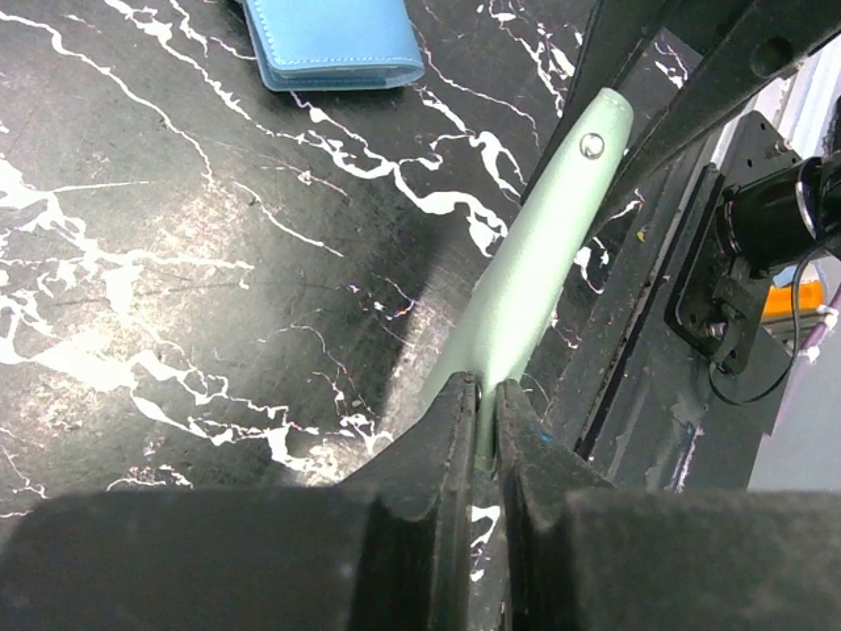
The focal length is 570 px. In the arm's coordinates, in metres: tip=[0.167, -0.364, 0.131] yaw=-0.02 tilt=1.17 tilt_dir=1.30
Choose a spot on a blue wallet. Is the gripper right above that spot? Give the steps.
Blue wallet: at (331, 40)
Going straight down, the gripper lands at: (354, 412)
Error right in the picture ≈ -0.028 m
Error up in the picture ≈ 0.158 m
Picture right, in the arm's axes = (cos(yaw), sin(yaw)) = (cos(-0.02), sin(-0.02)) = (1.000, -0.020)
Picture up, in the arm's axes = (-sin(yaw), cos(yaw)) = (0.020, 1.000)
Move = error right × picture right + error up × picture up = -0.028 × (1.000, -0.020) + 0.158 × (0.020, 1.000) = (-0.025, 0.159) m
New position = tip + move = (0.167, -0.364) + (-0.025, 0.159) = (0.142, -0.205) m
Distance to move = √((-0.025)² + 0.159²) = 0.161 m
Lined up (within 0.02 m)? 0.161 ≥ 0.02, so no
